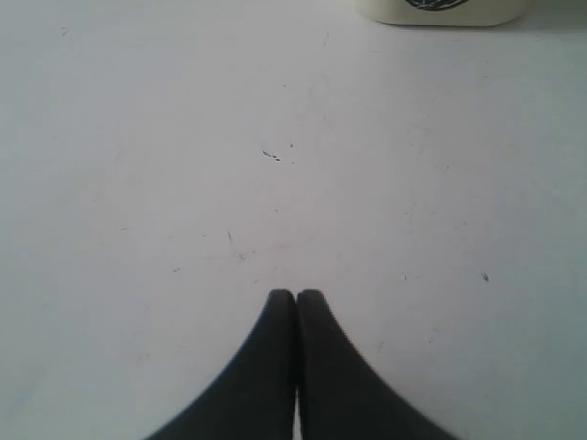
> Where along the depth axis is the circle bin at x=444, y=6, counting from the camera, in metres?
Maybe 0.383 metres.
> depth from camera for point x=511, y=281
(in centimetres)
About 24.9 centimetres.
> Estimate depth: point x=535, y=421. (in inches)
It's roughly 8.1 inches from the lens.
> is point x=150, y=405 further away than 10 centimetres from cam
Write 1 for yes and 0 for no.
1
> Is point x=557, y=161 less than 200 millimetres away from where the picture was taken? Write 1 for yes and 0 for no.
0
